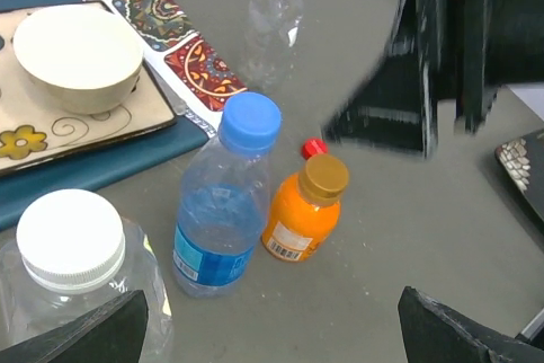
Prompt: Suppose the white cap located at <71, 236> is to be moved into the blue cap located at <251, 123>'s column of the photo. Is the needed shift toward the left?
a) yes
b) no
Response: b) no

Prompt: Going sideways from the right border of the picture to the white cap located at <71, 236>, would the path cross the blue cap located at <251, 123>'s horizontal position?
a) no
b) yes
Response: b) yes

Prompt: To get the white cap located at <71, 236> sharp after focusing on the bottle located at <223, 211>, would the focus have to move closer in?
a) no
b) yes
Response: b) yes

